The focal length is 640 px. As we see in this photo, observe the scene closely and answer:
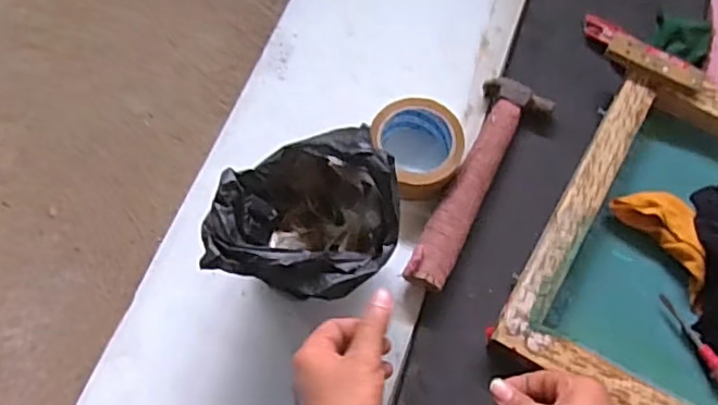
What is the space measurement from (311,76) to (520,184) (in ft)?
0.865

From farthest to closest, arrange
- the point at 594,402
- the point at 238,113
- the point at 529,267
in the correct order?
1. the point at 238,113
2. the point at 529,267
3. the point at 594,402

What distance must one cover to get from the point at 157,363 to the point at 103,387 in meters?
0.052

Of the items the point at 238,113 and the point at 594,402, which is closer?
the point at 594,402

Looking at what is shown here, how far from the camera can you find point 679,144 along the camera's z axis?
69.6 cm

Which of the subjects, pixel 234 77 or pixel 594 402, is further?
pixel 234 77

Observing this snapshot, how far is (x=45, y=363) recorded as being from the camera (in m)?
0.636

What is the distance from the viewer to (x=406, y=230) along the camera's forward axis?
2.167ft

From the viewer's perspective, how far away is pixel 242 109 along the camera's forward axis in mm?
713

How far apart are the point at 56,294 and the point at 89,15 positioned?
1.103 ft

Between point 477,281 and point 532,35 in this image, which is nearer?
point 477,281

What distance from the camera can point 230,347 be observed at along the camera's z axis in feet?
2.093

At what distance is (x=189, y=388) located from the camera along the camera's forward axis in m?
0.622

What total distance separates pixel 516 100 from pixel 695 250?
0.778 ft

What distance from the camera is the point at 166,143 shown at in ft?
2.362

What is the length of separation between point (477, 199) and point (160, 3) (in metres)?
0.450

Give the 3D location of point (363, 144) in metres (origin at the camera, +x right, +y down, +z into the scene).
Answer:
(0.004, -0.049, 0.541)

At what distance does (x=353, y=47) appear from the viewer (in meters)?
0.751

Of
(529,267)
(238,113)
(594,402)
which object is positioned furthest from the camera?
(238,113)

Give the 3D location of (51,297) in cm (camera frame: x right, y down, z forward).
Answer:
(-31.5, 9.8, 65.6)

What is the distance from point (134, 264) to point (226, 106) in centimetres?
20.9

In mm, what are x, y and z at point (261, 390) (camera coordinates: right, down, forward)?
(-96, 186, 633)

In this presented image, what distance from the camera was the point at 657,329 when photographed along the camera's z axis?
0.632m
